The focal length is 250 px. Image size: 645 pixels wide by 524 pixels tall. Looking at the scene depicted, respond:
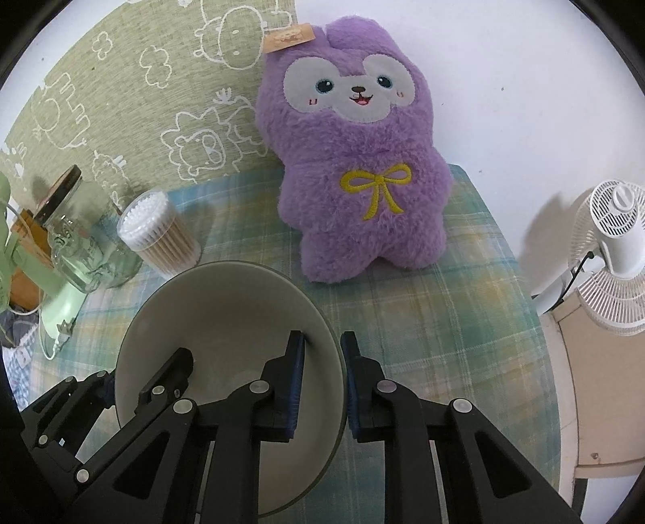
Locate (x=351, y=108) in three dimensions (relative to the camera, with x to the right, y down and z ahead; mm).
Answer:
(18, -99, 122)

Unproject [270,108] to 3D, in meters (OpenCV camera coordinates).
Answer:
(-0.034, -0.113, 0.137)

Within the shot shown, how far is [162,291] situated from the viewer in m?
0.120

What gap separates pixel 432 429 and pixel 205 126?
11.94 inches

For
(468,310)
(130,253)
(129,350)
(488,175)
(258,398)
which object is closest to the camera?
(258,398)

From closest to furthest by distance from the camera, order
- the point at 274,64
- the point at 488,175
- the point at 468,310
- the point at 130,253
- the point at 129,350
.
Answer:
the point at 129,350 → the point at 274,64 → the point at 468,310 → the point at 130,253 → the point at 488,175

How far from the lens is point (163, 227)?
6.64 inches

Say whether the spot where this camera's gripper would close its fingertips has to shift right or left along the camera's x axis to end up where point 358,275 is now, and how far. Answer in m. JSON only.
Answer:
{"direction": "right", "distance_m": 0.028}

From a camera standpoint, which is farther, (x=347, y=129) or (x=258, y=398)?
(x=347, y=129)

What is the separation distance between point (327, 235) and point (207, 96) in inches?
7.70

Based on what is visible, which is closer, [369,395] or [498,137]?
[369,395]

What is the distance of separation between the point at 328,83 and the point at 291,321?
144 mm

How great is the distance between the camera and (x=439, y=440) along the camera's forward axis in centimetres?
6.3

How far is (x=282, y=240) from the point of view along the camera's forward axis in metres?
0.219

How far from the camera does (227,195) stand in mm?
255

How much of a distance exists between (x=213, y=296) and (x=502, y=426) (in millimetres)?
213

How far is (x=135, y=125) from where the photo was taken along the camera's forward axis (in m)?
0.183

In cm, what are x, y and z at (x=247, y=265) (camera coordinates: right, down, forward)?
(-3.6, -0.5, 12.0)

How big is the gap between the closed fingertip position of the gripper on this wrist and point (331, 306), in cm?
5.4

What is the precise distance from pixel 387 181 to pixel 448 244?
9.7 cm

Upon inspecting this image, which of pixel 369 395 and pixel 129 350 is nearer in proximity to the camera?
pixel 369 395

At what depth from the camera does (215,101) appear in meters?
0.189

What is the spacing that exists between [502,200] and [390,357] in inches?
14.09

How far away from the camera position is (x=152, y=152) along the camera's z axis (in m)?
0.221

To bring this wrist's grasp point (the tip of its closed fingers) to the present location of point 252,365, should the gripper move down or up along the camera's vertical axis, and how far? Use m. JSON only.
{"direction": "down", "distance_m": 0.020}

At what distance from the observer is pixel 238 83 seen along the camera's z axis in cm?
17.7

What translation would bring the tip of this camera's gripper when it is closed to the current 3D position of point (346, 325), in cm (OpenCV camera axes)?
(1.7, -0.2, 4.4)
